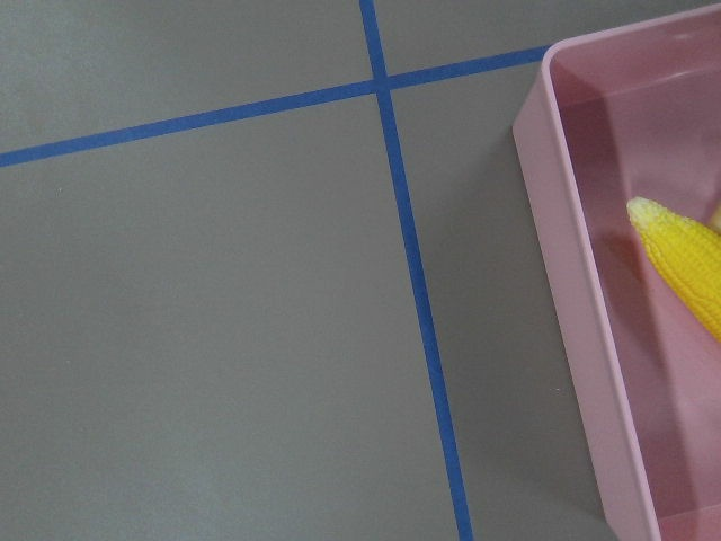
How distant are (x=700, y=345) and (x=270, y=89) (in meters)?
0.354

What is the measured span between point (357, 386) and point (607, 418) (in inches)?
6.44

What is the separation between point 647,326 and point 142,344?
0.361 meters

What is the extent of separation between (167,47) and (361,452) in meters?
0.326

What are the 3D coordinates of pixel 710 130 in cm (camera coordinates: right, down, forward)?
(24.5, -10.1, 36.6)

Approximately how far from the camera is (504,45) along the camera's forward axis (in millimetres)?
375

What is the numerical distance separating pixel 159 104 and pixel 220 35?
0.219 ft

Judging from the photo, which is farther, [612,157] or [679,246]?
[612,157]

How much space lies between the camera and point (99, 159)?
383mm

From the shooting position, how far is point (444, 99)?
376 mm

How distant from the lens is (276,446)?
14.96 inches

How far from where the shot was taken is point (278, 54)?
379 mm

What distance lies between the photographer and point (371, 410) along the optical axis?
1.239 feet

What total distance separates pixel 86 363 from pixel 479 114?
1.110 ft

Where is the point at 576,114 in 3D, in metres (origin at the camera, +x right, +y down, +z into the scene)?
(0.151, -0.112, 0.368)

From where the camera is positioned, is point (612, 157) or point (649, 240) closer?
point (649, 240)

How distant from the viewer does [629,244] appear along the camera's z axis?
368mm

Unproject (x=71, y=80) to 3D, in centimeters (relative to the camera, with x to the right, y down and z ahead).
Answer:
(-21.3, -14.2, 38.4)

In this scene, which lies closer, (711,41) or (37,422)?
(711,41)

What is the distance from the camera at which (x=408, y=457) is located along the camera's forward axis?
37.7cm

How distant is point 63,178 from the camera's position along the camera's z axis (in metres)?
0.384
